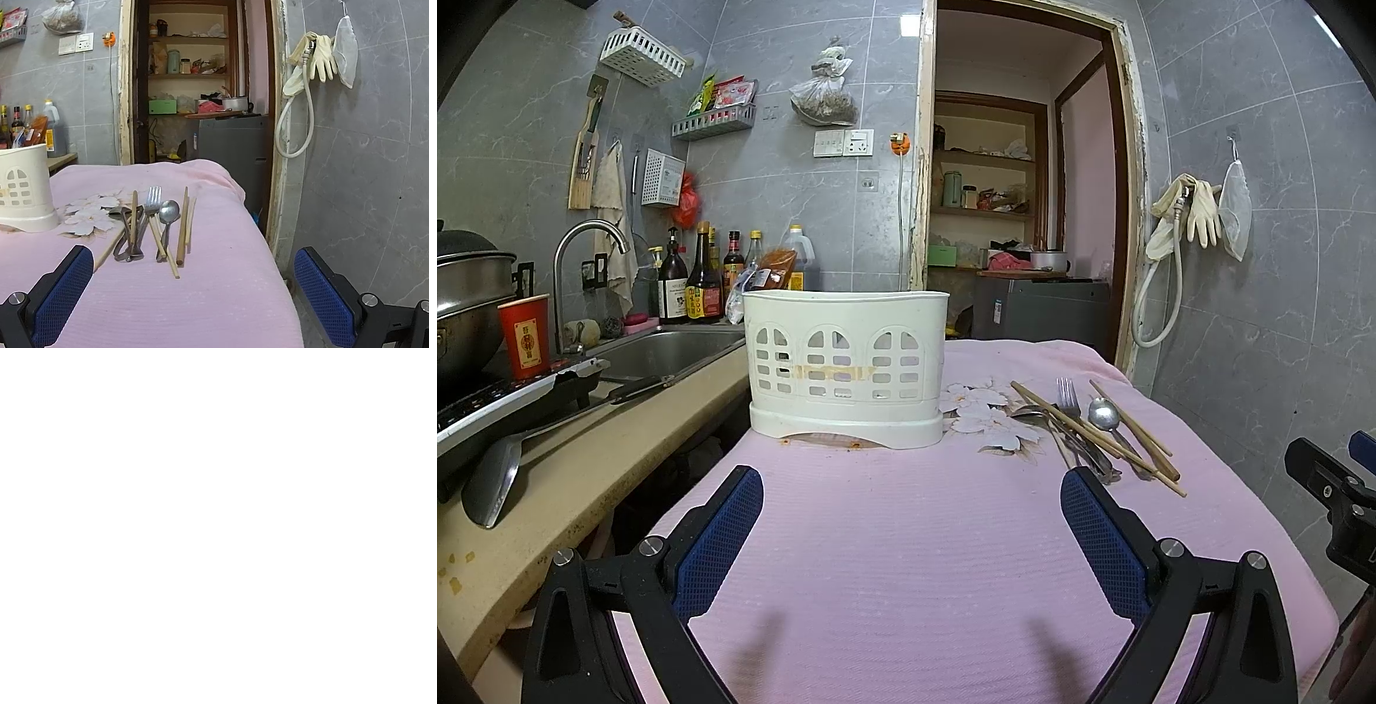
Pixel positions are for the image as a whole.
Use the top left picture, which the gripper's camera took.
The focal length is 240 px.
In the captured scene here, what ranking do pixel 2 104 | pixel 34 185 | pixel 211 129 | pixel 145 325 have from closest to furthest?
1. pixel 145 325
2. pixel 34 185
3. pixel 2 104
4. pixel 211 129

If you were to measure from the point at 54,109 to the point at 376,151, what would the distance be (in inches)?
47.93

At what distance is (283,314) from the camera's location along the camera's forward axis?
7.37 inches

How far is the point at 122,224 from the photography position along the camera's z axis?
345mm

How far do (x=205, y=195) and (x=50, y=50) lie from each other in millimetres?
1005

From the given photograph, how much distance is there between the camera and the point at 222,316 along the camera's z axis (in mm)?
183

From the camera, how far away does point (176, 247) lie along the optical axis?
291 mm

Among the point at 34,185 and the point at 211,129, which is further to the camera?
the point at 211,129

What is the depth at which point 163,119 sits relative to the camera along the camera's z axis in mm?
2242

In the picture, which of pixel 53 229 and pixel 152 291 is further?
pixel 53 229

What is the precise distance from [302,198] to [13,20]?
168.9 centimetres

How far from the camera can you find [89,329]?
0.15 meters

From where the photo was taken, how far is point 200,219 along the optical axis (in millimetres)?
364

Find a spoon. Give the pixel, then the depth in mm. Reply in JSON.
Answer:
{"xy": [168, 216], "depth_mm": 353}

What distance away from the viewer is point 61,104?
0.88 meters

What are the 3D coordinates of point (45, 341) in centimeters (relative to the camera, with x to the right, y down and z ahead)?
(-5.5, 5.7, 5.1)

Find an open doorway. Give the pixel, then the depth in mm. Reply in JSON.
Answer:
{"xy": [198, 45], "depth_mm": 2176}

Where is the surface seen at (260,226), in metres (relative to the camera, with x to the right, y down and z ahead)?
(0.285, 0.322, 1.451)

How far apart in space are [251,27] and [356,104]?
1.50 meters
